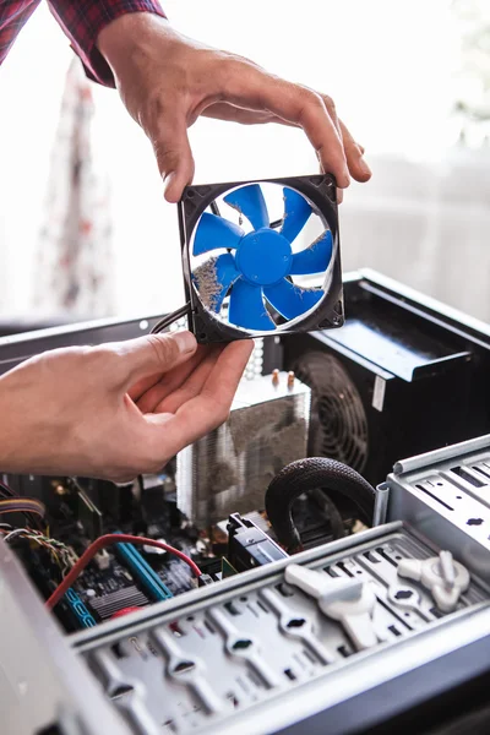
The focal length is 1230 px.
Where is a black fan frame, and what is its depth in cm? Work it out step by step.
Pixel: (331, 297)
Endpoints: (186, 299), (337, 217)
Size in pixels = sqrt((337 - 186)**2 + (299 - 217)**2) = 172 px
Actual size ~ 10.8 cm
Distance = focal length * actual size / size in pixels = 1230 * 10.8 / 172 = 77.2 cm
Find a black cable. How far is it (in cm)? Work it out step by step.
Pixel: (309, 482)
Endpoints: (266, 508), (363, 478)
Size in pixels = sqrt((363 - 266)**2 + (508 - 478)**2) = 102 px
Actual size ~ 6.0 cm
Distance = focal length * actual size / size in pixels = 1230 * 6.0 / 102 = 72.4 cm
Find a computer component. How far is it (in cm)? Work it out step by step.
Pixel: (261, 257)
Endpoints: (192, 331), (333, 180)
Size in pixels = sqrt((333 - 192)**2 + (331 - 180)**2) = 207 px
Actual size ~ 13.2 cm
Distance = focal length * actual size / size in pixels = 1230 * 13.2 / 207 = 78.4 cm
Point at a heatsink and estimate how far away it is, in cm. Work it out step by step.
Pixel: (244, 450)
Endpoints: (188, 516), (301, 384)
Size in pixels = sqrt((301 - 188)**2 + (516 - 384)**2) = 174 px
Actual size ~ 11.8 cm
Distance = focal length * actual size / size in pixels = 1230 * 11.8 / 174 = 83.4 cm
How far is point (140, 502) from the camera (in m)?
0.860
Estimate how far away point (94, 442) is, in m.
0.699
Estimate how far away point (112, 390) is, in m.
0.700
